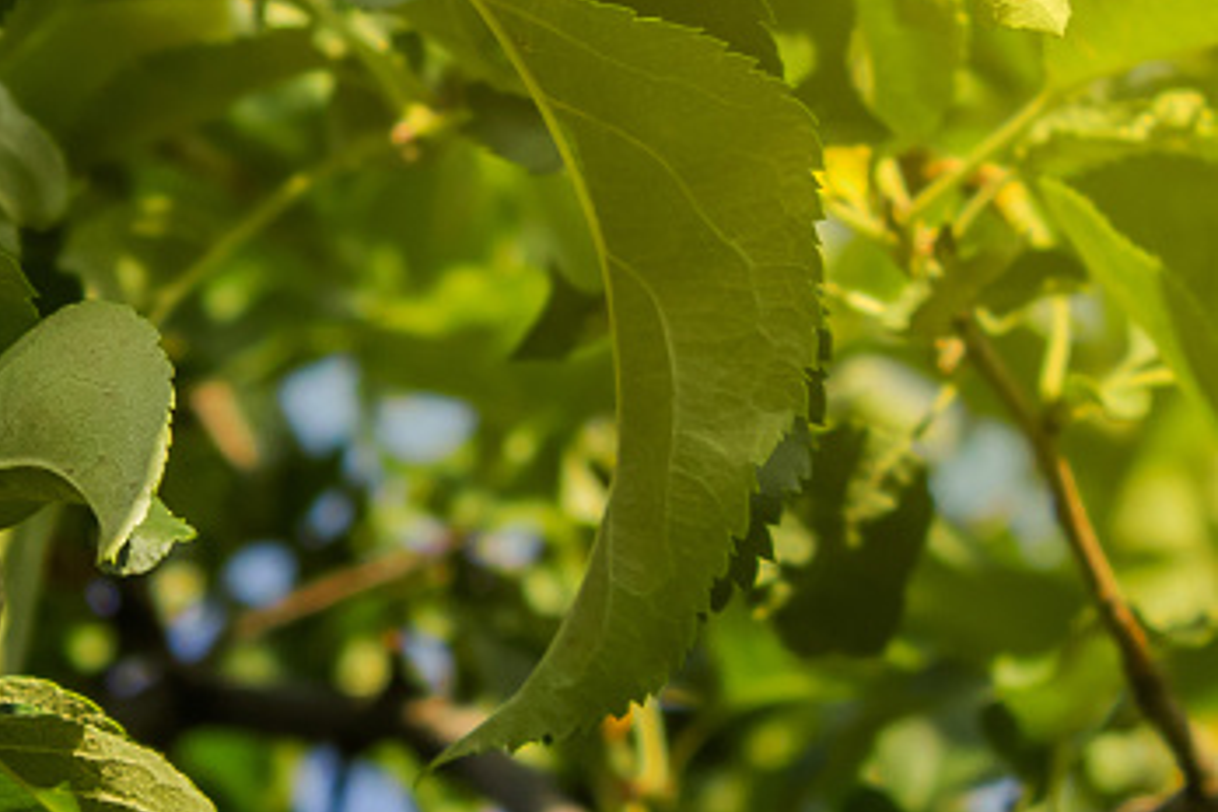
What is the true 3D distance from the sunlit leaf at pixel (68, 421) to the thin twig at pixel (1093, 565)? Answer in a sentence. The estimated distance from the thin twig at pixel (1093, 565) to the sunlit leaf at pixel (68, 421) is 0.400 m.
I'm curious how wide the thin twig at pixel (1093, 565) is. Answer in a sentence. The estimated width of the thin twig at pixel (1093, 565) is 0.007 m.
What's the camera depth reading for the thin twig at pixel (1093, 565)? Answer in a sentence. The estimated depth of the thin twig at pixel (1093, 565) from the camera is 0.883 m.
